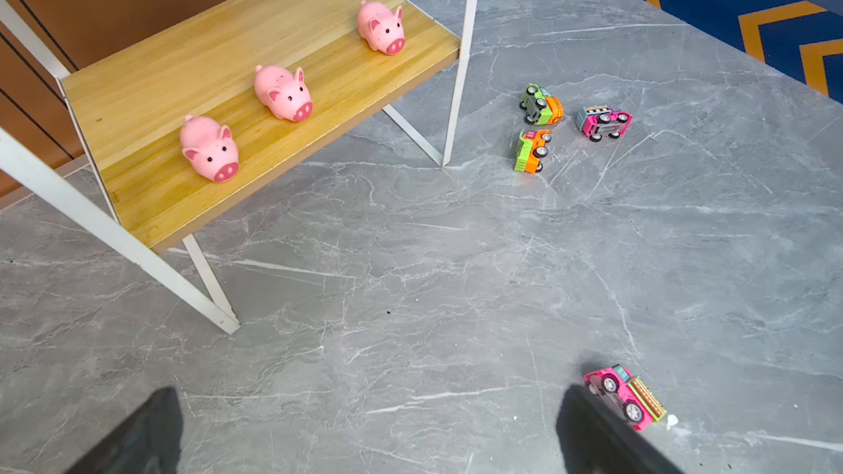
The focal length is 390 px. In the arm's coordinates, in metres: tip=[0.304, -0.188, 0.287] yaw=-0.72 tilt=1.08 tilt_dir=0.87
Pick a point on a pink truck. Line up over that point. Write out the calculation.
Pink truck: at (612, 385)
Going straight down, the gripper lands at: (384, 458)
Gap right in the picture: about 0.186 m
Gap up in the picture: about 0.042 m
Picture right, in the arm's axes = (cos(yaw), sin(yaw)) = (cos(-0.72), sin(-0.72)) = (0.752, -0.659)
Picture up, in the arm's axes = (-sin(yaw), cos(yaw)) = (0.659, 0.752)
Move = gap right * picture right + gap up * picture up = 0.186 * (0.752, -0.659) + 0.042 * (0.659, 0.752) = (0.168, -0.091) m
New position = tip + move = (0.304, -0.188) + (0.168, -0.091) = (0.472, -0.279) m
Length of the move = sqrt(0.168^2 + (-0.091)^2) = 0.191 m
Lined up before moving (within 0.02 m)? 0.191 >= 0.02, so no
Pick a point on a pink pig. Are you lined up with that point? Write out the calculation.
Pink pig: at (210, 150)
Going straight down, the gripper lands at: (384, 458)
Gap right in the picture: about -0.106 m
Gap up in the picture: about 0.152 m
Picture right, in the arm's axes = (cos(yaw), sin(yaw)) = (cos(-0.72), sin(-0.72)) = (0.752, -0.659)
Picture up, in the arm's axes = (-sin(yaw), cos(yaw)) = (0.659, 0.752)
Move = gap right * picture right + gap up * picture up = -0.106 * (0.752, -0.659) + 0.152 * (0.659, 0.752) = (0.020, 0.184) m
New position = tip + move = (0.304, -0.188) + (0.020, 0.184) = (0.324, -0.004) m
Length of the move = sqrt(0.020^2 + 0.184^2) = 0.185 m
Lined up (within 0.02 m)? 0.185 >= 0.02, so no
